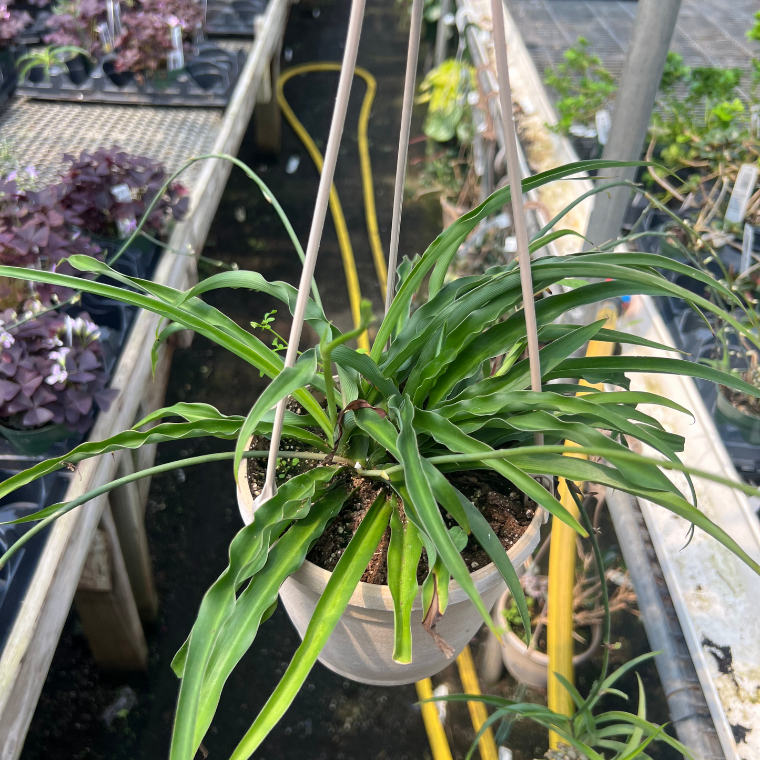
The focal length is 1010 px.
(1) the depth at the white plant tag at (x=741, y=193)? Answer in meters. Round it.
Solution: around 1.27 meters
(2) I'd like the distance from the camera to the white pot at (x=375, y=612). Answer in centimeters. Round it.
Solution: around 76 centimeters
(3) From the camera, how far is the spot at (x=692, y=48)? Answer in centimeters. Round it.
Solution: around 174 centimeters
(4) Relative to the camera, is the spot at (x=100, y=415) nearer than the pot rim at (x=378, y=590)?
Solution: no
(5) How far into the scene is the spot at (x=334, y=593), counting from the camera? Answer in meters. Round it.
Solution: around 0.73 meters
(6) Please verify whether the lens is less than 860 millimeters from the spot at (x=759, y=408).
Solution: no
